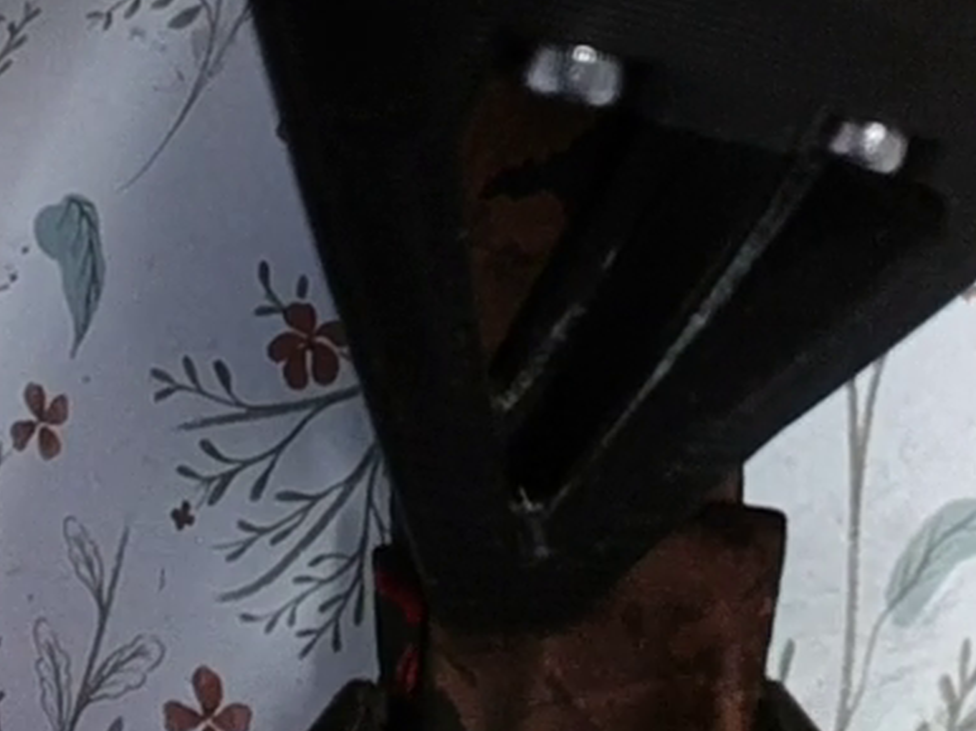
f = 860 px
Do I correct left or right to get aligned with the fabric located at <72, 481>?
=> To line up with the fabric located at <72, 481>, the gripper must shift left.
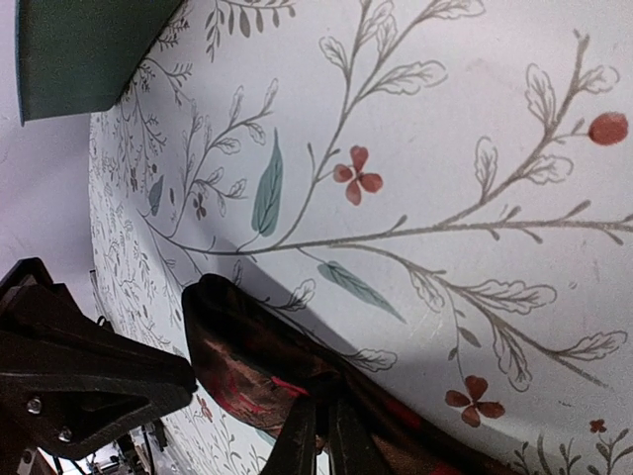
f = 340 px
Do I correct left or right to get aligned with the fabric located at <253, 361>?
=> To line up with the fabric located at <253, 361>, the gripper must shift left.
